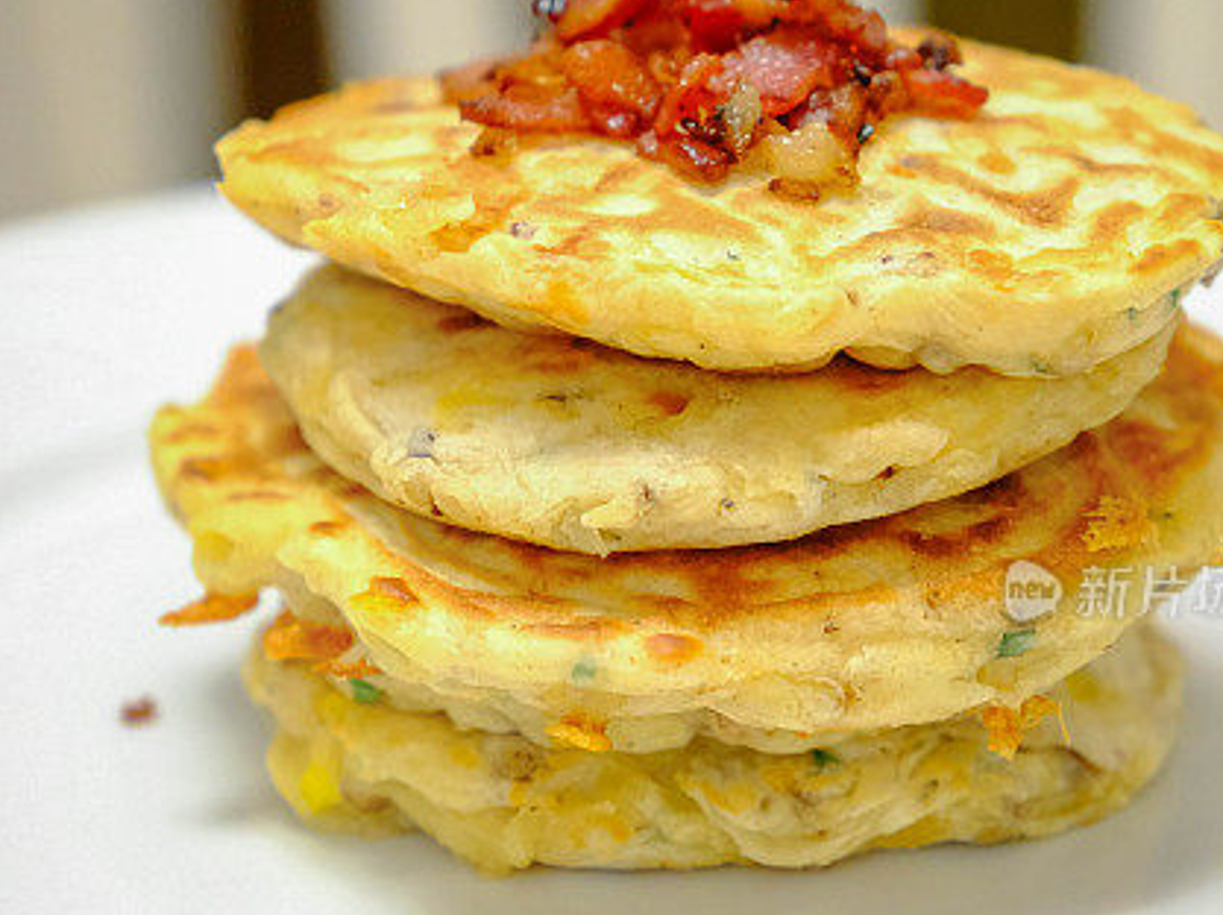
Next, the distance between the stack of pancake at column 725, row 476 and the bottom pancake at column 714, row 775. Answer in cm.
3.6 centimetres.
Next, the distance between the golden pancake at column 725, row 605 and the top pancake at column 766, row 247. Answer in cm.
3.4 centimetres.
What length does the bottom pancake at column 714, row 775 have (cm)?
8.9 centimetres.
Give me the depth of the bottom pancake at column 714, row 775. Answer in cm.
31.8 centimetres.
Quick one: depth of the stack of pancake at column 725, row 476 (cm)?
29.7 centimetres.
